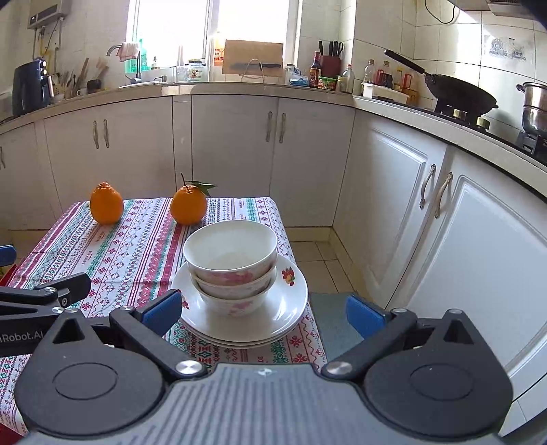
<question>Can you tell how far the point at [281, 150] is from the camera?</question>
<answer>I'd say 116.1 cm.</answer>
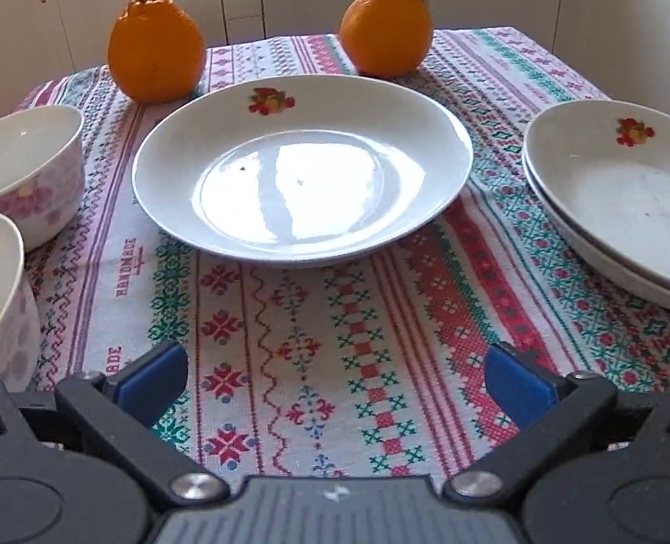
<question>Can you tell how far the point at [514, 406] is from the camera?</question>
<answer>I'd say 11.5 cm.</answer>
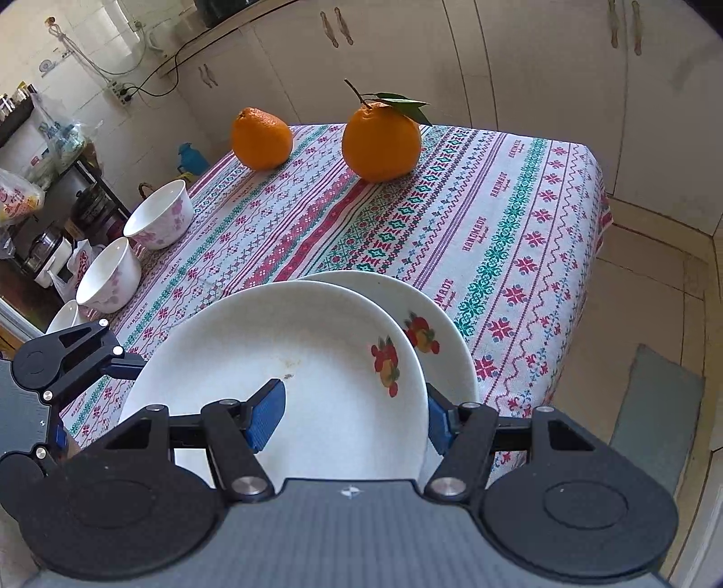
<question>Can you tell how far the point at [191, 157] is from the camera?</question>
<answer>I'd say 153.8 cm.</answer>
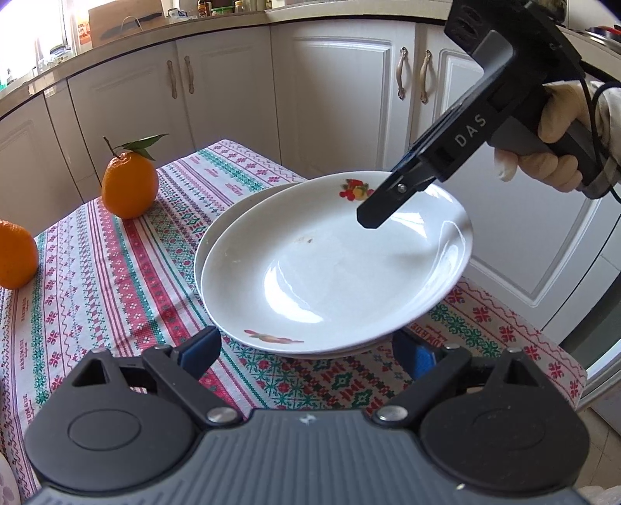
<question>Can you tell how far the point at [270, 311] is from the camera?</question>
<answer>I'd say 17.3 cm.</answer>
